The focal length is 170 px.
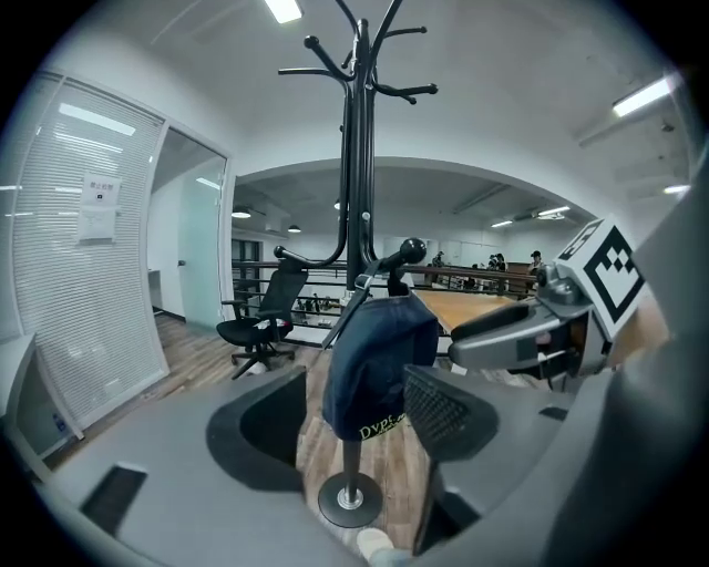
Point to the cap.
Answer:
[377,361]

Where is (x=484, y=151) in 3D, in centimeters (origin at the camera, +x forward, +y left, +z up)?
(126.4, -142.9, 145.0)

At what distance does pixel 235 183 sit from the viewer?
73.24 inches

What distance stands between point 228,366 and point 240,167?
240.2cm

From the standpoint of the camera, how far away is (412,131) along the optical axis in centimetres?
133.9

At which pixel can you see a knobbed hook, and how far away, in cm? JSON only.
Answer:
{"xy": [406, 251], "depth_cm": 12.6}

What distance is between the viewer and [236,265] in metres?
2.042

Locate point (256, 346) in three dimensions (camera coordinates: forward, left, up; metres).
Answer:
(1.373, 0.912, -0.590)

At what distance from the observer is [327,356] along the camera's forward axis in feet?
5.626

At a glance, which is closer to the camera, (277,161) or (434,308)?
(434,308)

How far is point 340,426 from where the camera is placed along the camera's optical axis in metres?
0.125

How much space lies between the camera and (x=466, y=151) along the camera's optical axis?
4.262ft

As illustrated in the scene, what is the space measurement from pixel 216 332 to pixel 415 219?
490.4cm

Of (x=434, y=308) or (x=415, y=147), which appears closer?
(x=434, y=308)

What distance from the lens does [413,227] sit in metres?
4.267

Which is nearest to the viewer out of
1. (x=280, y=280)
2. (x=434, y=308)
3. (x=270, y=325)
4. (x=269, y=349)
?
(x=434, y=308)

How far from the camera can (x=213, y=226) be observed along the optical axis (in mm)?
1629

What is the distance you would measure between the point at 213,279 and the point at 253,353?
1156mm

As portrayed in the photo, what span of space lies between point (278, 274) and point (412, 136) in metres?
2.039
